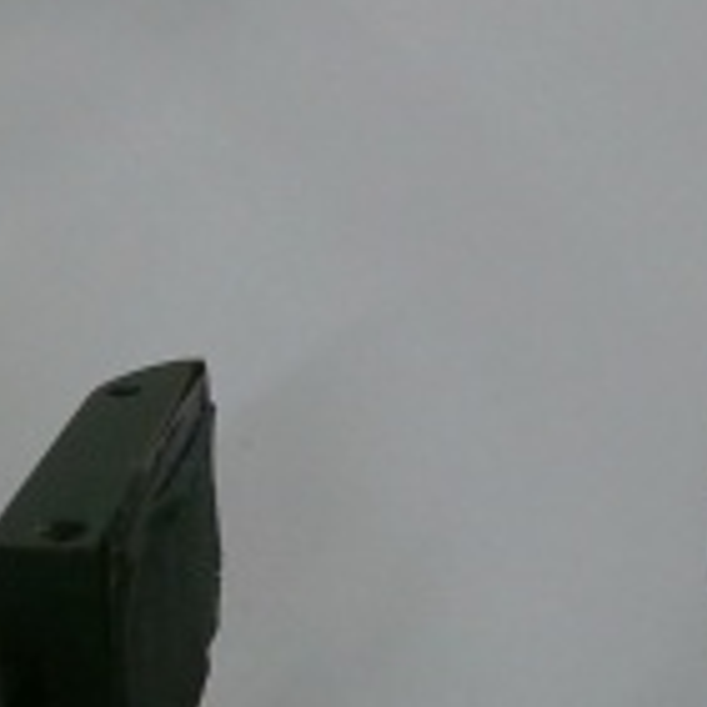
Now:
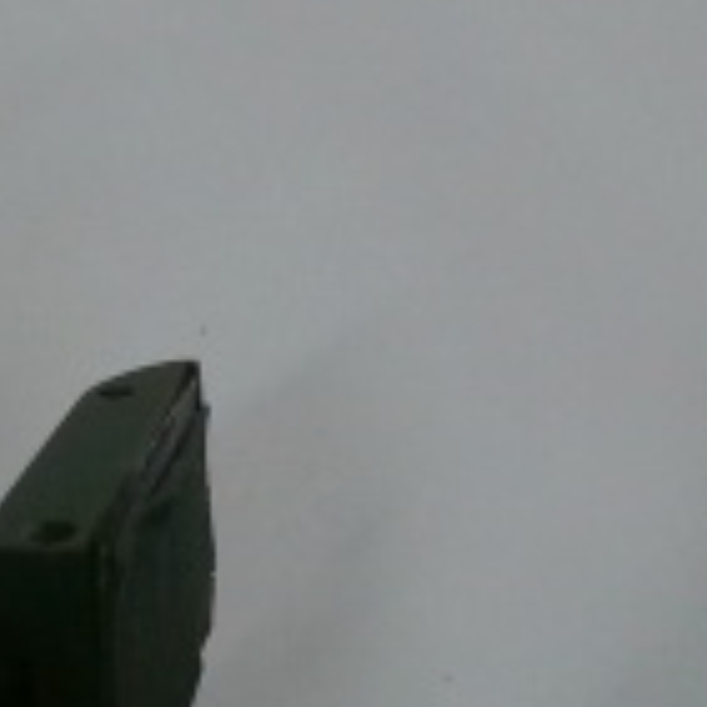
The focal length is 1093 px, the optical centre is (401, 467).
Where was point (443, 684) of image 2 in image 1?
[454, 704]
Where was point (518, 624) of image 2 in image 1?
[530, 644]
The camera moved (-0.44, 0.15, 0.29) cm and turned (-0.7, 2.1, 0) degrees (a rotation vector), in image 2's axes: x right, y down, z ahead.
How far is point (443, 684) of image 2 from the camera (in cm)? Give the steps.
In image 1: (454, 704)
Lens distortion: small
Corrected for the turn = (454, 704) rotated by (0.7, -2.1, 0) degrees = (414, 690)
Parallax in x = 414 − 443 = -29 px
Pixels from centre = 414 − 401 = 13 px
Depth = (focal length × move right − pixels from centre × move ahead) ÷ parallax = (1093 × (-0.44) − 13 × 0.29) ÷ (-29) = (-480.92 − 3.77) ÷ (-29) = -484.69 ÷ (-29) = 16.7 cm
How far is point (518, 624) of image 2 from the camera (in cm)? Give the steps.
In image 1: (530, 644)
Lens distortion: small
Corrected for the turn = (530, 644) rotated by (0.7, -2.1, 0) degrees = (489, 630)
Parallax in x = 489 − 518 = -29 px
Pixels from centre = 489 − 401 = 88 px
Depth = (focal length × move right − pixels from centre × move ahead) ÷ parallax = (1093 × (-0.44) − 88 × 0.29) ÷ (-29) = (-480.92 − 25.52) ÷ (-29) = -506.44 ÷ (-29) = 17.5 cm
